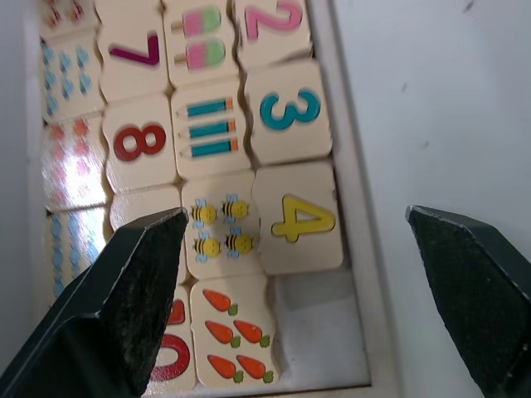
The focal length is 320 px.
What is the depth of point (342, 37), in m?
0.118
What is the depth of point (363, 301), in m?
0.106
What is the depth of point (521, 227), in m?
0.101
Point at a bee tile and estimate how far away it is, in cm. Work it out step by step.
Position in the image: (218, 227)
Edges: (214, 178), (227, 276)
Apparent span = sqrt((227 - 214)^2 + (276 - 178)^2) = 99 px
Physical span: about 3.5 cm
Distance from the camera = focal length * physical span / apparent span = 320 * 3.5 / 99 = 11.3 cm
